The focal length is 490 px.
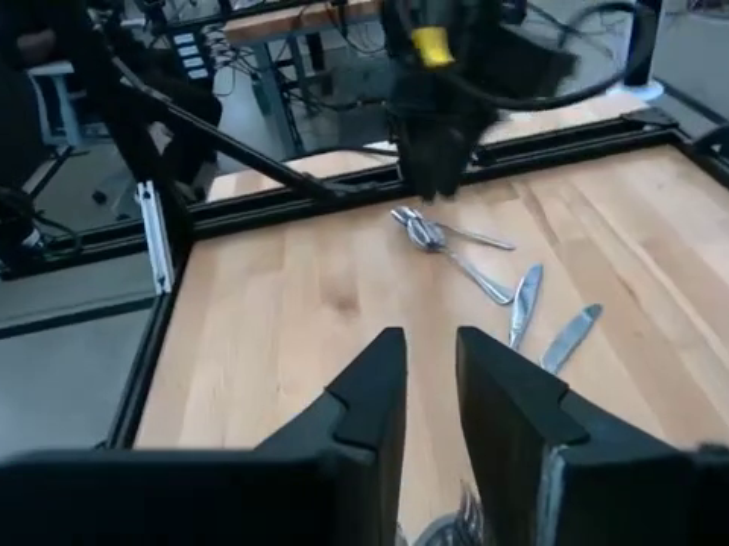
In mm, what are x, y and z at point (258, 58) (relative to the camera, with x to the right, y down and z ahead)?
(-402, -824, 1895)

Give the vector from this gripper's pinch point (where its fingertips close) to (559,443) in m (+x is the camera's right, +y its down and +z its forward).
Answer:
(0.009, 0.003, -0.049)

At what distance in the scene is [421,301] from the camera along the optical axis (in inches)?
21.83

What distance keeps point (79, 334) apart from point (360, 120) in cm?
167.3

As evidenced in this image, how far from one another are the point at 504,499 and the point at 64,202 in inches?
132.72

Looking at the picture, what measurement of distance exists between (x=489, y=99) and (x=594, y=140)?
46.1 centimetres

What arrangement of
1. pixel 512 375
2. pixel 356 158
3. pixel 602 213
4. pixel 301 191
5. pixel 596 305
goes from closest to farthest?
pixel 512 375, pixel 596 305, pixel 602 213, pixel 301 191, pixel 356 158

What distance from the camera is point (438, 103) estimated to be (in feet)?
1.143

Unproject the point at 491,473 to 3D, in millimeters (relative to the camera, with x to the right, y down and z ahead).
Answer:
(22, 35, 86)

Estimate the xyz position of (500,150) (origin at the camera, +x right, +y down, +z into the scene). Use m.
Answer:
(0.207, -0.186, 0.739)

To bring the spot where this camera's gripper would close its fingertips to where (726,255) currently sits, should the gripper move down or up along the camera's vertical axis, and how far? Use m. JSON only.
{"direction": "up", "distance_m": 0.037}

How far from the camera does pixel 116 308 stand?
2070 mm

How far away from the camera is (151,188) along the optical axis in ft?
2.200

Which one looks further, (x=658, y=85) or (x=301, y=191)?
(x=658, y=85)

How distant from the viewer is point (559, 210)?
2.067 ft

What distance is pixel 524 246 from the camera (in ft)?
1.934

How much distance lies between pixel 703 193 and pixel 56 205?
10.583 feet

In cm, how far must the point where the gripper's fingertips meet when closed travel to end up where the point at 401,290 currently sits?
46.6

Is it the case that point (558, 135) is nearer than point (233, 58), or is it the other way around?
point (558, 135)

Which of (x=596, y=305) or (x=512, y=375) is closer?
(x=512, y=375)

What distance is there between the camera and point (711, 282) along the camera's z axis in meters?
0.491

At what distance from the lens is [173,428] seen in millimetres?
491

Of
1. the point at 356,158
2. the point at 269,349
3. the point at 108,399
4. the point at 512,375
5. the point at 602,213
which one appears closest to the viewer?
the point at 512,375

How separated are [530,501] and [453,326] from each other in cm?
45.3

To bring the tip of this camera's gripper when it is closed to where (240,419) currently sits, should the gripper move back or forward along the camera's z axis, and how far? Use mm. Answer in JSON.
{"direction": "forward", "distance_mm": 373}

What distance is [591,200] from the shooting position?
63.0 cm

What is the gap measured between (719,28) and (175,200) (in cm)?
383.0
